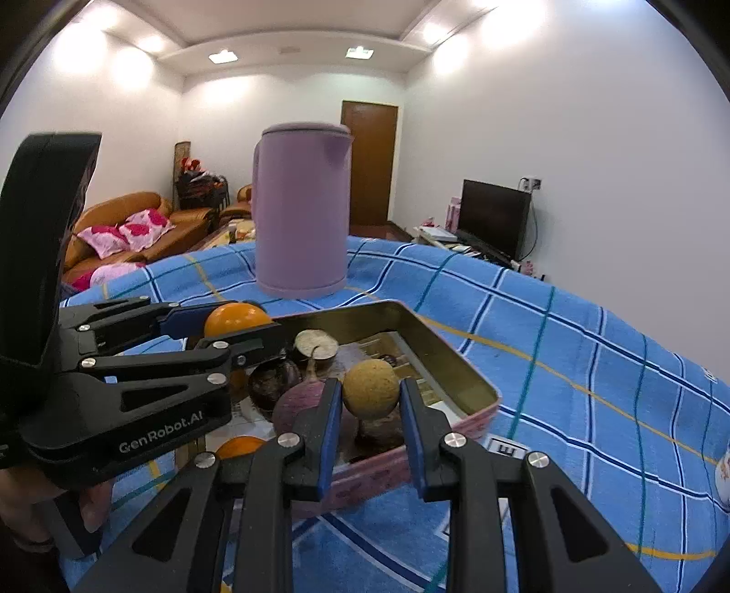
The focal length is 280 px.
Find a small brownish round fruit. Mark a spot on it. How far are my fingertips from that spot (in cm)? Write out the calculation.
Where the fingertips would meet: pixel (370, 391), depth ≈ 12.9 cm
Small brownish round fruit: pixel (371, 382), depth ≈ 11.4 cm
Forward = object depth - fingertip depth = 11.4 - 12.9 = -1.5 cm
Right of the fingertips ≈ 0.0 cm
Down from the fingertips ≈ -0.8 cm
Straight-line distance = sqrt(forward^2 + right^2 + down^2) = sqrt((-1.5)^2 + 0.0^2 + (-0.8)^2) = 1.7 cm
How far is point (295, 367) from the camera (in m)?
0.201
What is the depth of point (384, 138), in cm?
374.0
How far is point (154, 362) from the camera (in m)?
0.081
